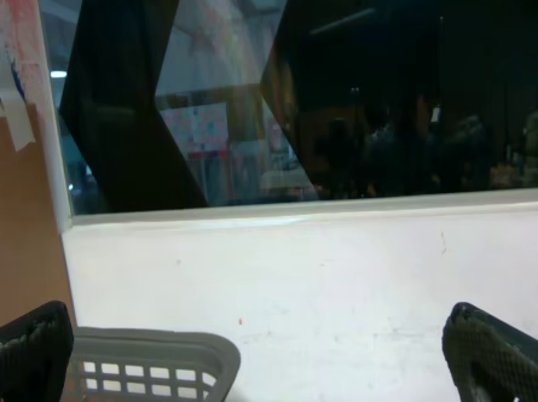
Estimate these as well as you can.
<question>Could you estimate how far the basket located at (132,365) is from the camera? Answer in centimetres. No need to be exact. Tell me briefly.</question>
<answer>47 cm or so.</answer>
<question>Before grasping the basket located at (132,365), what lateral and vertical alignment move is needed? Answer in centimetres. No need to be exact. Answer in a sentence.</question>
<answer>The offset is 15 cm to the left and 33 cm down.</answer>
